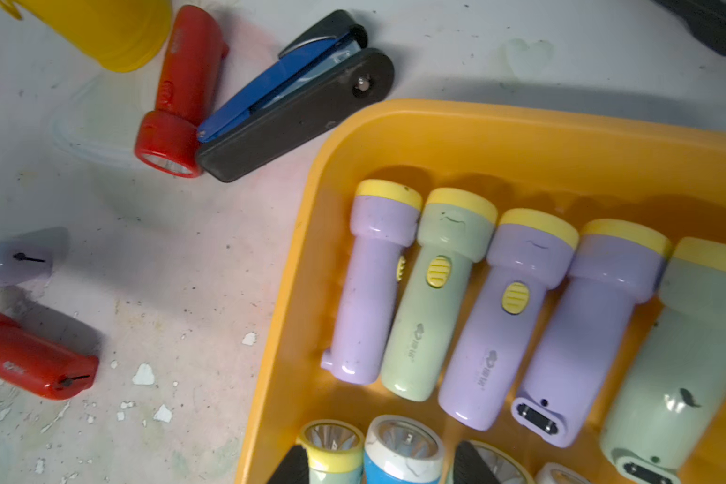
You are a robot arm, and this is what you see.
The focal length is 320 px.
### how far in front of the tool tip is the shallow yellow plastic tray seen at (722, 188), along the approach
~0.10 m

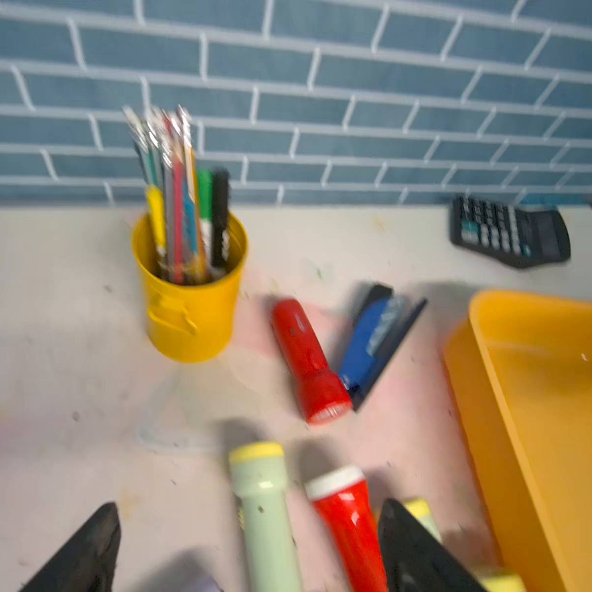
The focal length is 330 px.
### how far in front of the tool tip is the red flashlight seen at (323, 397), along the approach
~0.17 m

